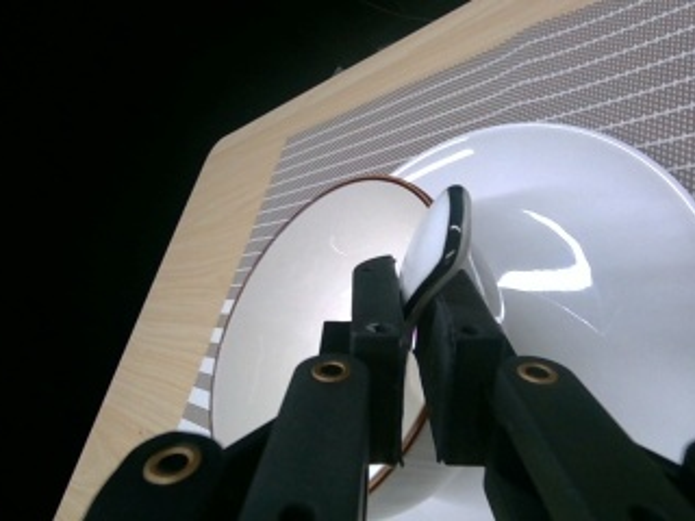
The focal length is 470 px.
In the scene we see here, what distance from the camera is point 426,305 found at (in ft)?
0.308

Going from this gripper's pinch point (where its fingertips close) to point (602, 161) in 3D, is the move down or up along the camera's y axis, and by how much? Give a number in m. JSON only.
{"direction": "up", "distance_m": 0.044}

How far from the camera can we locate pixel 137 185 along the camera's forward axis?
3.464ft

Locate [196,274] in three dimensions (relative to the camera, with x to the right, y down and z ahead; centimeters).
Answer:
(-13.8, 1.3, 43.4)

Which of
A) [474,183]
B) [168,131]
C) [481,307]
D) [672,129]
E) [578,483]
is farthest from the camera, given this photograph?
[168,131]

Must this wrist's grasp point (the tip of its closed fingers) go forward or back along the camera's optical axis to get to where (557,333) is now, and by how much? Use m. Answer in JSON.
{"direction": "forward", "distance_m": 0.051}

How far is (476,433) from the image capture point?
7.7 cm

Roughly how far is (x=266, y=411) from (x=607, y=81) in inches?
7.60

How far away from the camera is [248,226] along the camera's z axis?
0.393m

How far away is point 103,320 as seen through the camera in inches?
39.63

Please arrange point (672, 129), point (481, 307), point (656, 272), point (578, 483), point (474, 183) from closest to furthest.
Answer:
point (578, 483) < point (481, 307) < point (656, 272) < point (672, 129) < point (474, 183)

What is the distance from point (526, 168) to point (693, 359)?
3.76 inches

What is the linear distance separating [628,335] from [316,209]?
0.117 metres

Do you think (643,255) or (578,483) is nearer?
(578,483)

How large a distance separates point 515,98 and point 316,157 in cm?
16.7

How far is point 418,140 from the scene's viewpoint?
0.272 m

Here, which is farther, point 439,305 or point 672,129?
point 672,129

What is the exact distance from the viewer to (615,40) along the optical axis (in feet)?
0.657

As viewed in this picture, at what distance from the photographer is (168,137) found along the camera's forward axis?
1.101 metres

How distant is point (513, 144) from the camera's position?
7.75 inches

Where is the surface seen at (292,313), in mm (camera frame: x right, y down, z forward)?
(-23, 22, 196)

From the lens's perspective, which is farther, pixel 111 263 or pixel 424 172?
pixel 111 263

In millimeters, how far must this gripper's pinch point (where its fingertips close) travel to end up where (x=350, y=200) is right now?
72

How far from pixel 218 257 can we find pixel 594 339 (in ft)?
1.071

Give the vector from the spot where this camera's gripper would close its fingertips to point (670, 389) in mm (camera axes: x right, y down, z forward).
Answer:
(80, 28, 18)

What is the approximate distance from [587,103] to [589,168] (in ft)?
0.142

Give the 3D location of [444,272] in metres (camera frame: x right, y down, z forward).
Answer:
(0.020, 0.002, 0.095)
